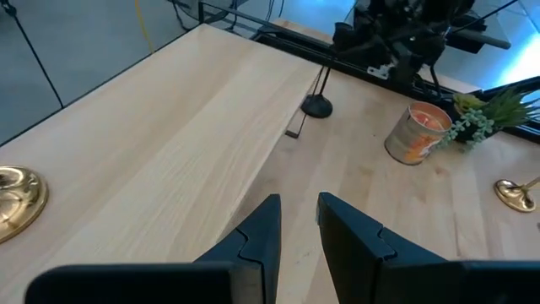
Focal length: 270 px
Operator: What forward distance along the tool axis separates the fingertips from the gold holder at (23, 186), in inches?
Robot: 3.2 inches.
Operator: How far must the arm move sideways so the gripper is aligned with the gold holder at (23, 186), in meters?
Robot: Left by 0.192 meters.
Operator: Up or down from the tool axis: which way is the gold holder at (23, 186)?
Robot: Down.
